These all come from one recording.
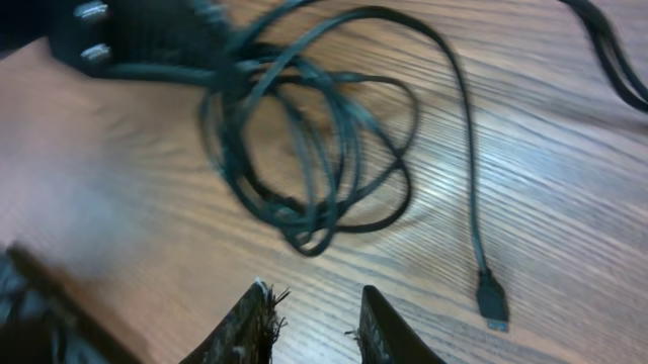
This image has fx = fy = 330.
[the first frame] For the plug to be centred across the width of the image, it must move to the left.
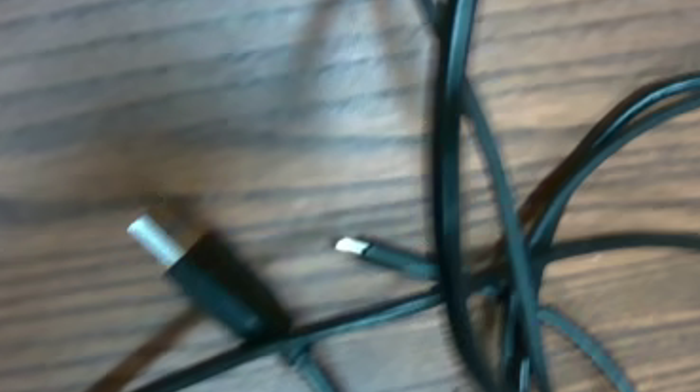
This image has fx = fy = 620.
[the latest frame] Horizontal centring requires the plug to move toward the right.
